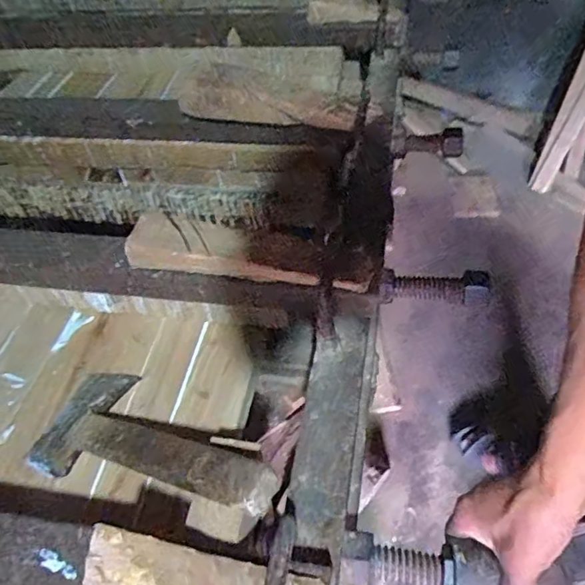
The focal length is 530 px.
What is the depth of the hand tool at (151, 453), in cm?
46.5
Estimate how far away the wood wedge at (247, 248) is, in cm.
55.0
